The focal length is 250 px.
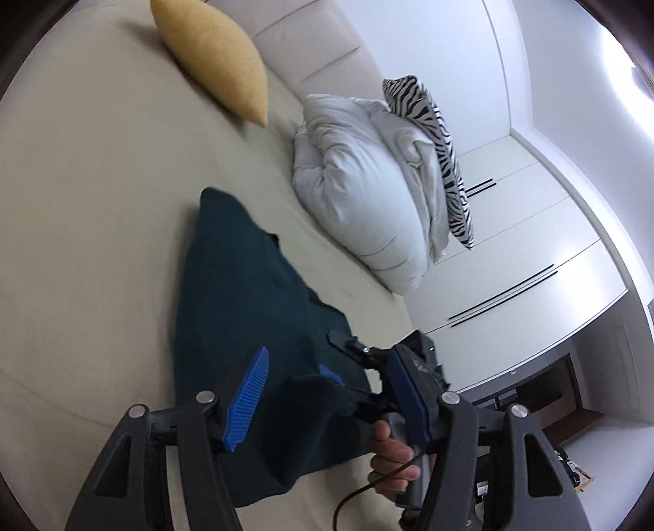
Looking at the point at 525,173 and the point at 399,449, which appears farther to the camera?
the point at 525,173

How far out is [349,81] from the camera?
1.264 m

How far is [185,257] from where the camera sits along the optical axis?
208 mm

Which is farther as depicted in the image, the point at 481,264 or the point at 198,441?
the point at 481,264

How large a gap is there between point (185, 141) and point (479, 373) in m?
1.915

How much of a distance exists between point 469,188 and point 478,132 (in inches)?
26.84

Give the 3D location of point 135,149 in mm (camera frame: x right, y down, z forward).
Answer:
(-201, -138, 179)

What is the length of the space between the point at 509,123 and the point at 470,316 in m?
2.093

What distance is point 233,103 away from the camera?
38.7 cm

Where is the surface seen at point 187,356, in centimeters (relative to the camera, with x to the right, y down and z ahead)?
(-10.1, 5.5, 15.7)

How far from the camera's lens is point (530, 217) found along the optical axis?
1.499 m

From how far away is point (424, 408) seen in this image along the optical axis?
0.071m

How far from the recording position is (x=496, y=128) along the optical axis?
5.775 ft

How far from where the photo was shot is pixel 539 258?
1382 millimetres

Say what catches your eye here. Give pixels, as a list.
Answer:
- cushion [216,56]
- sheet [82,213]

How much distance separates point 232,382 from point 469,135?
8.872 feet

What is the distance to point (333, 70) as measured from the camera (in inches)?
46.53

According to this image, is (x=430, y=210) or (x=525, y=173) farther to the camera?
(x=525, y=173)
